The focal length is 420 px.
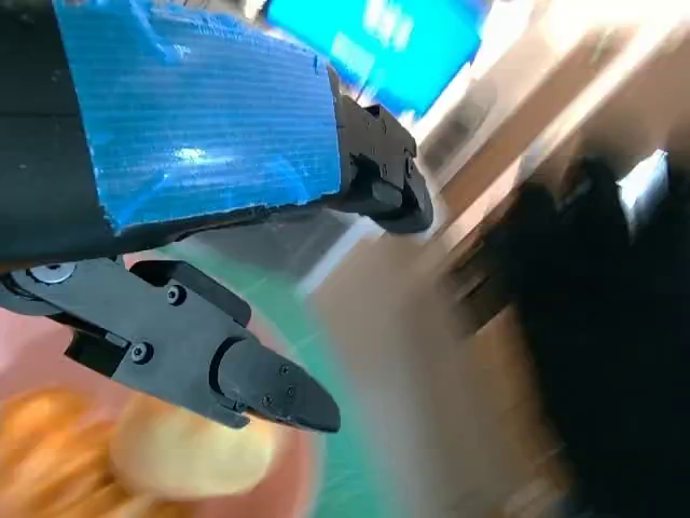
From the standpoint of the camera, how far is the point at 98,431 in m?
0.197

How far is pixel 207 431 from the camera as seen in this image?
174mm

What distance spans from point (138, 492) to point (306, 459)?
0.278 ft

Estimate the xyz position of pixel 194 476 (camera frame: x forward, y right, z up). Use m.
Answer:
(0.173, -0.061, -0.088)

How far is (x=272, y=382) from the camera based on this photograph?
0.327ft

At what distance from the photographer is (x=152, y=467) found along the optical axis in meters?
0.171

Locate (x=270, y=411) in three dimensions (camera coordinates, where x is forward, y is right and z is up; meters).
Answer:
(0.098, -0.017, -0.035)

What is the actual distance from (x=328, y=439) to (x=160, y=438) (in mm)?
213

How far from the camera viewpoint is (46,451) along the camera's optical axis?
170 millimetres

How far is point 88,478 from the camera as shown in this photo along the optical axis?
176 mm

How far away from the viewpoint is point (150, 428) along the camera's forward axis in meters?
0.173

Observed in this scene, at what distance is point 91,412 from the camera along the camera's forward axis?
0.667ft
